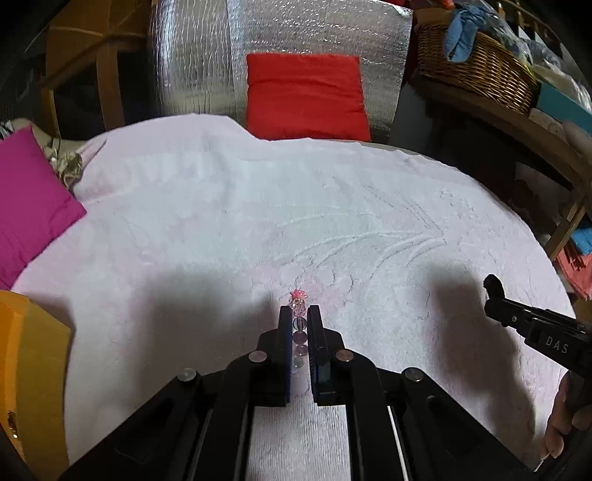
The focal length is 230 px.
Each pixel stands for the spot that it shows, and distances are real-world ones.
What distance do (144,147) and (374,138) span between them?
0.882 meters

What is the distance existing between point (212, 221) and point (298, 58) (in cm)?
72.0

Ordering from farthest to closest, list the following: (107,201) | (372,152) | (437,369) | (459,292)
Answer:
(372,152) > (107,201) > (459,292) > (437,369)

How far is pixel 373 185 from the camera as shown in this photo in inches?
13.38

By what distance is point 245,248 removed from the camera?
227 millimetres

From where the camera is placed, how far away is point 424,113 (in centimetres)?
76.7

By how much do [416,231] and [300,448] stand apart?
10.43 inches

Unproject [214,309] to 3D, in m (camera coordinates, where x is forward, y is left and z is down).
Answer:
(0.181, 0.069, 0.047)

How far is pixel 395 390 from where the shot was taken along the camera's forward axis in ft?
0.199

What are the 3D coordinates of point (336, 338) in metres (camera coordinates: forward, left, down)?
(0.091, -0.017, 0.036)

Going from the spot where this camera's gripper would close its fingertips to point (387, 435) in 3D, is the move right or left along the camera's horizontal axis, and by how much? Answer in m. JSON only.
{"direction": "right", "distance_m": 0.023}

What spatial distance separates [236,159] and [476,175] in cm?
94.6

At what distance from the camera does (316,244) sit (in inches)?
9.24

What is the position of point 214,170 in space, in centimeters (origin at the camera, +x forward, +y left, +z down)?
(35.2, 13.8, -14.3)

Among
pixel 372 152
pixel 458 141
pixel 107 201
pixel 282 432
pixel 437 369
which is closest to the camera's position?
pixel 282 432

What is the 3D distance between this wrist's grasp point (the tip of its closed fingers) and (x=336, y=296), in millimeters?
70

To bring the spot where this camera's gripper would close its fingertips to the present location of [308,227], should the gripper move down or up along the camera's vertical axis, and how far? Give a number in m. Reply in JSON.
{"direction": "up", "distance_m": 0.065}

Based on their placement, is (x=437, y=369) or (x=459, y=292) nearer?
(x=437, y=369)

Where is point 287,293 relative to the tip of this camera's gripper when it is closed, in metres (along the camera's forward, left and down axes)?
(0.062, 0.006, -0.001)

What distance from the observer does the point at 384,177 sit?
368 mm

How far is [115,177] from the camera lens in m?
0.353

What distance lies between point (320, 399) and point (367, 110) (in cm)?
99.5

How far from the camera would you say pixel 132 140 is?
378 mm

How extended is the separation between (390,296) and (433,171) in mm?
408

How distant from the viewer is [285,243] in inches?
9.19

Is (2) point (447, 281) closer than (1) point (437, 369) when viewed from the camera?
No

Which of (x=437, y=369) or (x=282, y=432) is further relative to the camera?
(x=437, y=369)
